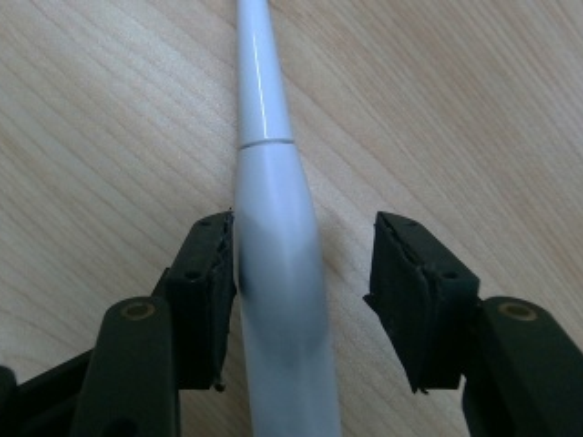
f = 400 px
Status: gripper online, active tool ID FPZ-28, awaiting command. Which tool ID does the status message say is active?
The active tool ID is FPZ-28.
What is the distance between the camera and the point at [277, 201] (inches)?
3.5 inches.
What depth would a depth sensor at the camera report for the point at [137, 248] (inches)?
Depth: 4.6 inches.
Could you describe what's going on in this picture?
Two black gripper jaws are open on either side of a long, smooth white item that narrows toward the top. It lies on a light surface with a wood-grain pattern, and the left jaw is right beside it while there's a gap on the right.
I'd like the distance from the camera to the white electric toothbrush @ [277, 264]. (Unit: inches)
3.5 inches from the camera.
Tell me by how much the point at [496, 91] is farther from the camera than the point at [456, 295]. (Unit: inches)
The point at [496, 91] sits 2.7 inches further back.
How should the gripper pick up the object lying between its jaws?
Close gently around the thicker part.
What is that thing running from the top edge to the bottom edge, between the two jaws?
It's a smooth white object with a tapered top, which looks like an electric toothbrush.
